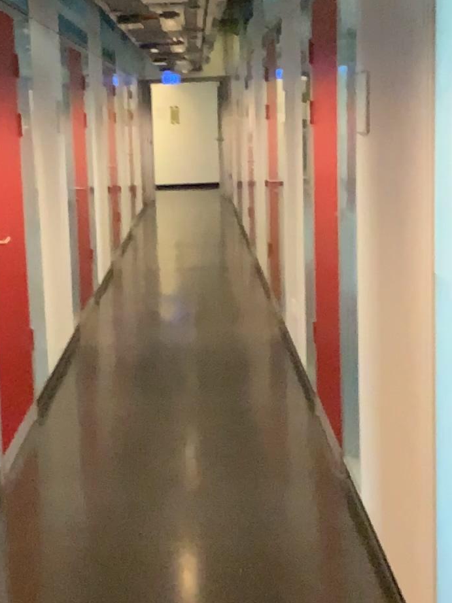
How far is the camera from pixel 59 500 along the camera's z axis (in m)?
4.35

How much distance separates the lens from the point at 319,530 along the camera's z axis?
406 centimetres

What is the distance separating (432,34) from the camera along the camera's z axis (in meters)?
2.65

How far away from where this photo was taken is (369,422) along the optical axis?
373cm

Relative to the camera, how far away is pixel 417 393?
3.10m

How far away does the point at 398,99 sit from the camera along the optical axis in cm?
315

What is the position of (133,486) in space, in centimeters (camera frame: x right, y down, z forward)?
(-40, 79, 450)

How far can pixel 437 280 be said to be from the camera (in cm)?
265

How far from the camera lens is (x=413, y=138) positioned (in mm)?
3005

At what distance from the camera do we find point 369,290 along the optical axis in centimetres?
369
